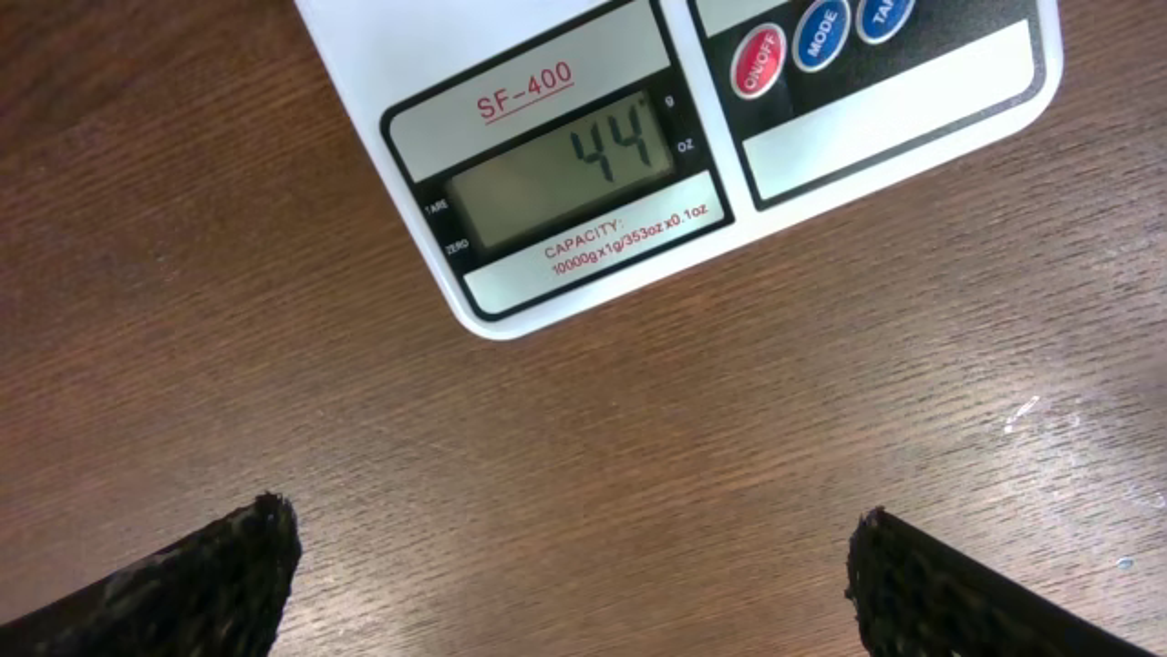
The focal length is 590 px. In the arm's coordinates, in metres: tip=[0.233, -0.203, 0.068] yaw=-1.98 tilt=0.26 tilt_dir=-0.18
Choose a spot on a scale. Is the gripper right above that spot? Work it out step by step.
Scale: at (602, 137)
Spot straight below the gripper: (598, 393)
Offset right in the image ≈ 0.001 m
Offset up in the image ≈ 0.068 m
Image right, in the arm's axes = (cos(yaw), sin(yaw)) = (cos(-1.98), sin(-1.98)) = (-0.398, -0.917)
Image up, in the arm's axes = (-sin(yaw), cos(yaw)) = (0.917, -0.398)
Move = offset right · image right + offset up · image up = 0.001 · (-0.398, -0.917) + 0.068 · (0.917, -0.398) = (0.062, -0.028) m
Target = tip + move = (0.233, -0.203) + (0.062, -0.028) = (0.295, -0.231) m
Distance to move = √(0.062² + (-0.028)²) = 0.068 m
Lined up (within 0.02 m)? 0.068 ≥ 0.02, so no
